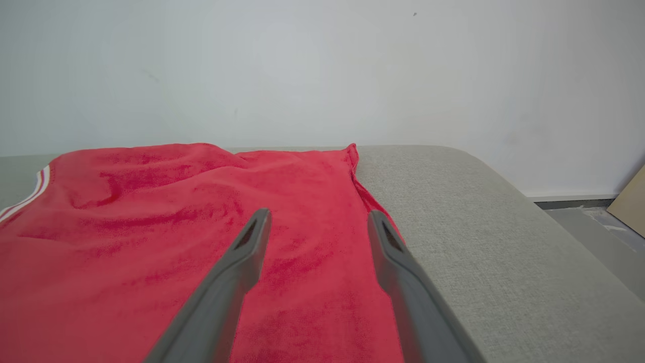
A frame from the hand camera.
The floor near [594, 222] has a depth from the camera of 0.80 metres.
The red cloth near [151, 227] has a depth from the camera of 0.22 metres.
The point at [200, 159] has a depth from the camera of 0.29 metres.
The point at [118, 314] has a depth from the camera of 0.17 metres.
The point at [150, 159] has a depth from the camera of 0.27 metres.
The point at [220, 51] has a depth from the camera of 0.48 metres.
